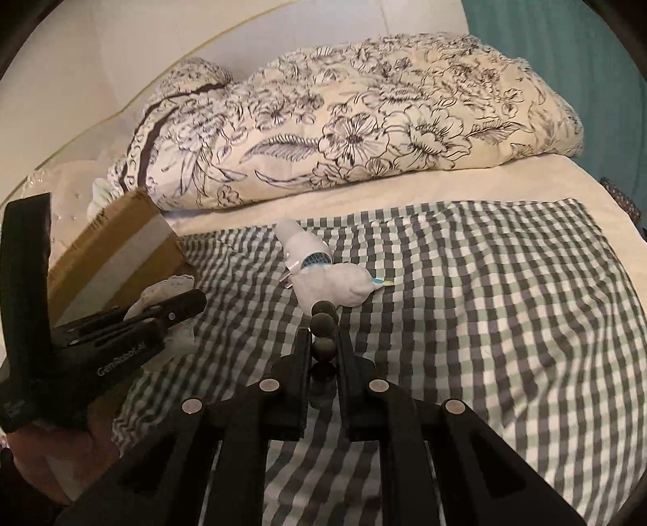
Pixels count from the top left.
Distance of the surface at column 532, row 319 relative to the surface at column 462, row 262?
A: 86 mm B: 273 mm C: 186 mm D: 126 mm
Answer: A
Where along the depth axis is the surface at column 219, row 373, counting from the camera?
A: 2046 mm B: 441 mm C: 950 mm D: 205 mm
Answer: D
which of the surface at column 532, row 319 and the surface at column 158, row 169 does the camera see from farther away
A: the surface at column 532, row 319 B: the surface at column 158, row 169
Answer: B
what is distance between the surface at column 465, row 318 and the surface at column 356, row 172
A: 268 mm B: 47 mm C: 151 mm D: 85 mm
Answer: A
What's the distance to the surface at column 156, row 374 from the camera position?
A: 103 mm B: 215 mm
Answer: B
